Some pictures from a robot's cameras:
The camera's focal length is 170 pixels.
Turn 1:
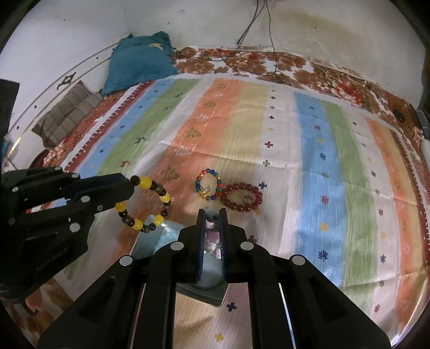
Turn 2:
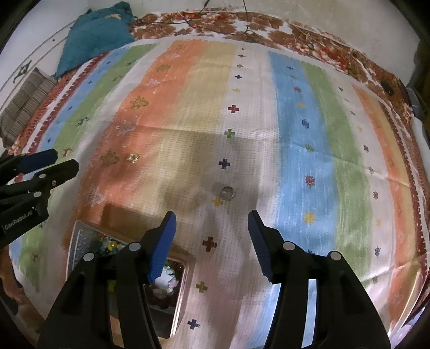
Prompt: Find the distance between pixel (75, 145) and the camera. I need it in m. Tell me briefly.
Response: Around 0.251 m.

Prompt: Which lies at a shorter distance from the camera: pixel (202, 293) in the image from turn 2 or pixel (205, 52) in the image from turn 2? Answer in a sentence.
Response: It's pixel (202, 293) in the image from turn 2.

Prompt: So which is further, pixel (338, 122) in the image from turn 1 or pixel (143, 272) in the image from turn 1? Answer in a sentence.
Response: Pixel (338, 122) in the image from turn 1 is further away.

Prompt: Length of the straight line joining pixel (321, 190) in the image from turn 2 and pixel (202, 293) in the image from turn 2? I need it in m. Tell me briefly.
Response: Roughly 0.229 m.

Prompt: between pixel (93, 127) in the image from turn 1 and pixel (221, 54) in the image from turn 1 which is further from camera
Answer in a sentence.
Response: Pixel (221, 54) in the image from turn 1, it's more distant.

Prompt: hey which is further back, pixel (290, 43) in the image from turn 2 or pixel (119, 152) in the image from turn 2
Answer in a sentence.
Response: Pixel (290, 43) in the image from turn 2 is deeper.

